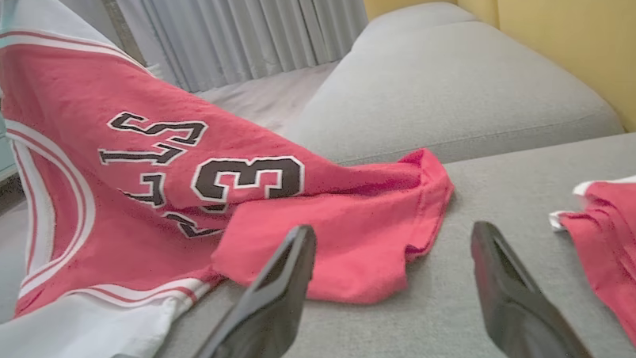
Operator: Locate any garment with one point. Return JSON.
Robot: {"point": [142, 180]}
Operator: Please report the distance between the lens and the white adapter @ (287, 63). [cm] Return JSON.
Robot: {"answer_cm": null}
